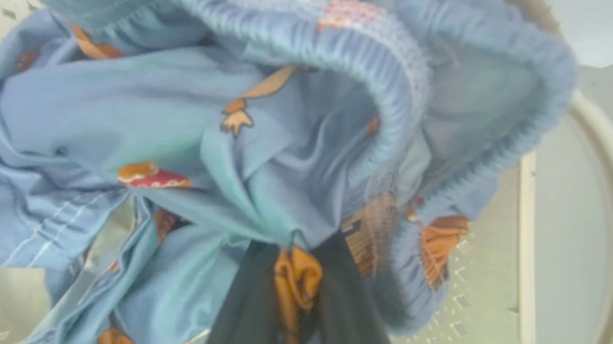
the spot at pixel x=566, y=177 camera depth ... 261 mm
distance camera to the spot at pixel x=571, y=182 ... 261 mm
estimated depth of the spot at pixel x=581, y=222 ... 260 mm
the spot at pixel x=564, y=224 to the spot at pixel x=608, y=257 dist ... 48 mm
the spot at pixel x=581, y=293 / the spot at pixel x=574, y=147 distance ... 112 mm
